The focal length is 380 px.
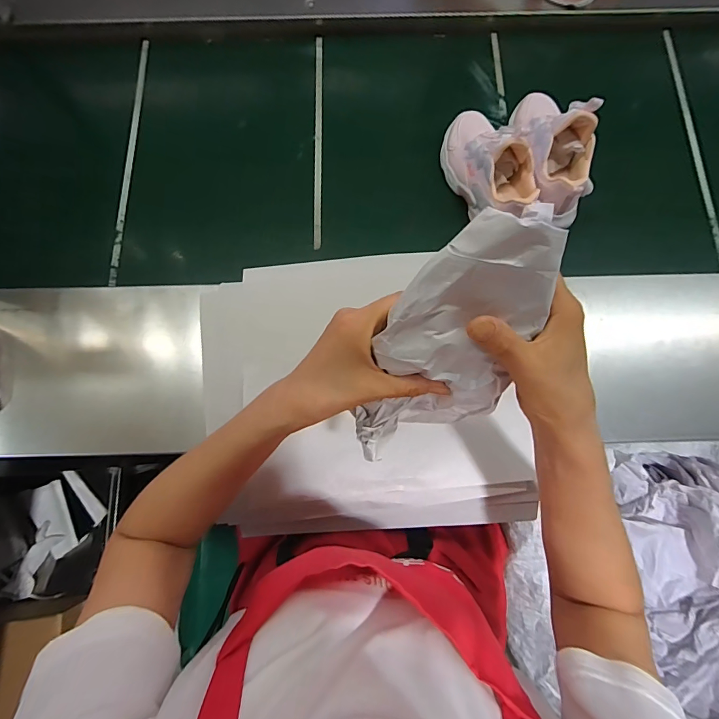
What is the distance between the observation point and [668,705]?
0.797 feet

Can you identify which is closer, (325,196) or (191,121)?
(325,196)

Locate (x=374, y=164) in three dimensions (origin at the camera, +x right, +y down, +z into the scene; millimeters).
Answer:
(26, -324, 628)

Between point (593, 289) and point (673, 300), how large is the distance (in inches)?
4.39

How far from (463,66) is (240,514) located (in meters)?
0.785

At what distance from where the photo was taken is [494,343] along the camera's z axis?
223mm

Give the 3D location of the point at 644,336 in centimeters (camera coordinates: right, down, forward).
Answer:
(39.9, -3.2, 52.9)

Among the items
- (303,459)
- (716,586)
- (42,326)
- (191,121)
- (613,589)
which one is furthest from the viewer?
(191,121)

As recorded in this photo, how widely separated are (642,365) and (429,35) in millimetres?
653

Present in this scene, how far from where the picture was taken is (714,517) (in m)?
0.510

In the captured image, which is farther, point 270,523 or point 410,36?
point 410,36

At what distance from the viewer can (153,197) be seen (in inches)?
35.05

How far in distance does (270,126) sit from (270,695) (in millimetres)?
1052

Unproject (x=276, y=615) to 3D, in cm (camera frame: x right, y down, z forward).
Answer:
(-5.9, 18.1, 26.8)

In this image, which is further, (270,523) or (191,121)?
(191,121)

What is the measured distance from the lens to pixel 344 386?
27.1 centimetres

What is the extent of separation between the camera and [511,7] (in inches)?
26.90

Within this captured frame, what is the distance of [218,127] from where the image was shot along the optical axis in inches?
34.50

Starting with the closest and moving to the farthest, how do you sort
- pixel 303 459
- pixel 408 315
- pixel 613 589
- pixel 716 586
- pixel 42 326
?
pixel 408 315 → pixel 613 589 → pixel 303 459 → pixel 716 586 → pixel 42 326

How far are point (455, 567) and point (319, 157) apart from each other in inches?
24.92

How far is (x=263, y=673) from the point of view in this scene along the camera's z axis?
0.232 metres

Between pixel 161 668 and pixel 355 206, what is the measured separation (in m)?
0.591

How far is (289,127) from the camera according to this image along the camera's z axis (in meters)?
0.943
